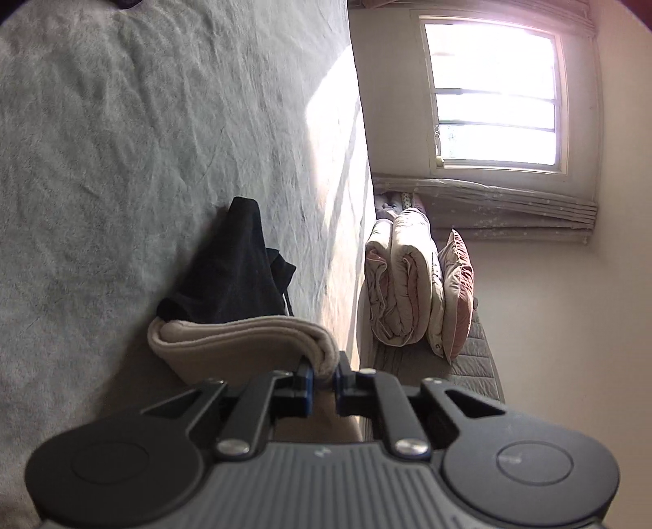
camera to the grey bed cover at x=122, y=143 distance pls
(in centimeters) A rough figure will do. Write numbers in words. Thirteen centimetres.
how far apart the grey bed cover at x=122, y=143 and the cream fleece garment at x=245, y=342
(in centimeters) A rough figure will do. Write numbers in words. Fourteen centimetres.
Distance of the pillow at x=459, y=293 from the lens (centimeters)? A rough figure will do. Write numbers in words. One hundred twenty-one centimetres.
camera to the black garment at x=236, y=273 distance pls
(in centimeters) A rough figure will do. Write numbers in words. Twenty-three centimetres.
